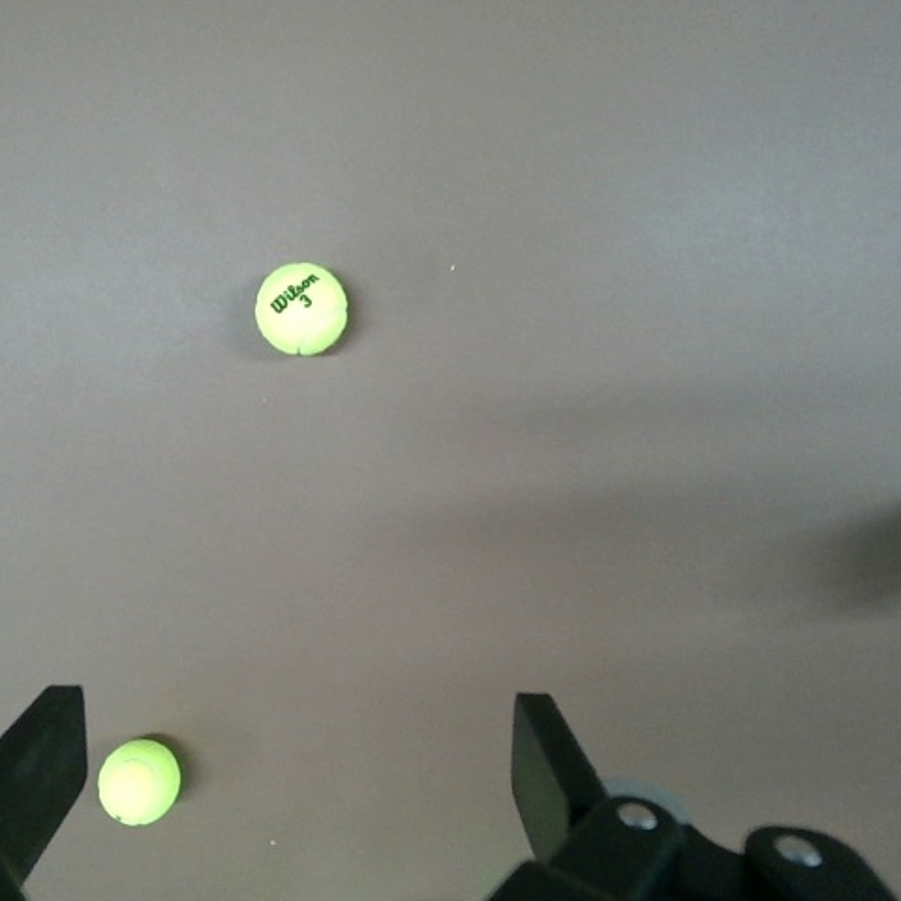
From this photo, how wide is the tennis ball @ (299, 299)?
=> 6.6 cm
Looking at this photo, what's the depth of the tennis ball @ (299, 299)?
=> 52.3 cm
